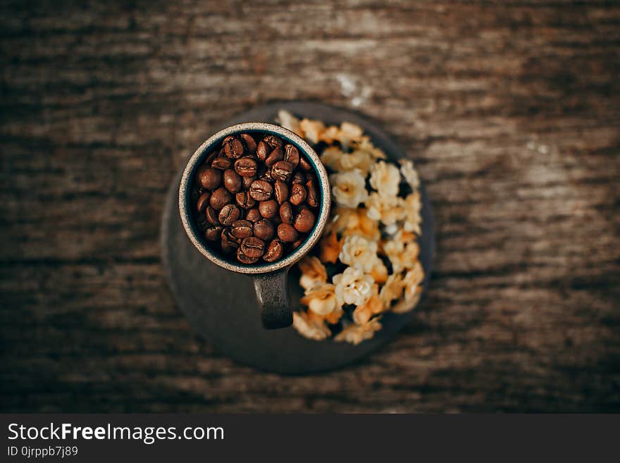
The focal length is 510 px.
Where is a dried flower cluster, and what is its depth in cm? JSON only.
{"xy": [358, 237], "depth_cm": 23.4}
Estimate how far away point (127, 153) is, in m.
0.38
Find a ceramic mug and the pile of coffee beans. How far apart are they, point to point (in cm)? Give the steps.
Ceramic mug: pixel (258, 271), depth ≈ 21.0 cm
Pile of coffee beans: pixel (256, 198), depth ≈ 21.8 cm
Difference in the image plane ≈ 3.1 cm
Depth difference = 21.8 - 21.0 = 0.8 cm
Total distance = sqrt(difference in the image plane^2 + depth difference^2) = sqrt(3.1^2 + 0.8^2) = 3.2 cm
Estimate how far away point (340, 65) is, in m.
0.38
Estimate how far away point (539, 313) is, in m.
0.38
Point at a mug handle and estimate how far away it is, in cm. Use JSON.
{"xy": [273, 299], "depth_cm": 21.8}
